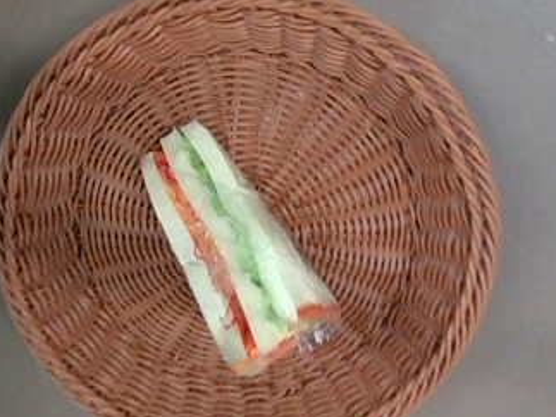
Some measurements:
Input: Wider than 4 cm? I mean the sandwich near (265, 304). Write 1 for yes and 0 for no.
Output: 1
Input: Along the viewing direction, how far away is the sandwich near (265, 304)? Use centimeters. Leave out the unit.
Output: 32.9
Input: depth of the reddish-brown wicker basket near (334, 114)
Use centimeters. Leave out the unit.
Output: 39.8
